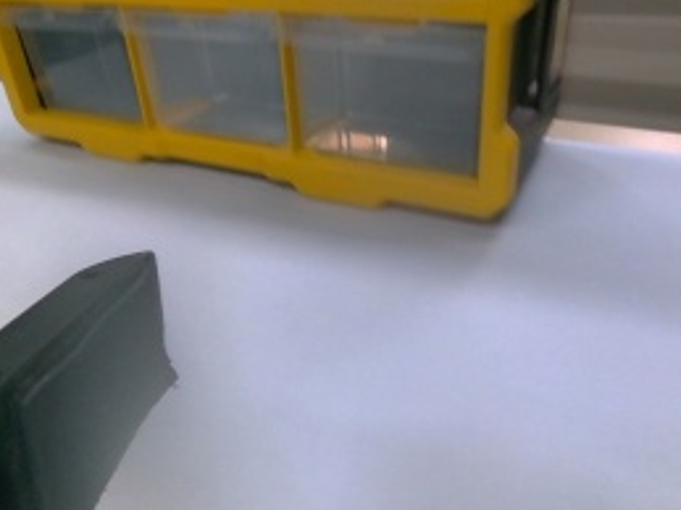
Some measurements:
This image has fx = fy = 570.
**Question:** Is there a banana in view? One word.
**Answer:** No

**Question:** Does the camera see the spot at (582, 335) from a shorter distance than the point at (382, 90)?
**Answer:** yes

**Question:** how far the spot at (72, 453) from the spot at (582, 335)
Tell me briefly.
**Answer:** Straight line: 213 millimetres.

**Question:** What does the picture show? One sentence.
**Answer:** It shows a yellow organizer with clear fronts on a white surface, with a dark gripper finger at the lower left.

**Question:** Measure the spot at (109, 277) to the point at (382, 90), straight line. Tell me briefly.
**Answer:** Close to 254 millimetres.

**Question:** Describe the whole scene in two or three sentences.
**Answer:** A yellow-framed case with three clear compartment fronts stands at the back of a plain white surface. A dark grey gripper finger reaches in from the lower left. The rest of the white surface is empty.

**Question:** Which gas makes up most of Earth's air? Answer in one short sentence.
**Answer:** Nitrogen makes up most of Earth's air.

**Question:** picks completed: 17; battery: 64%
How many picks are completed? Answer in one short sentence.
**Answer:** 17 picks are completed.

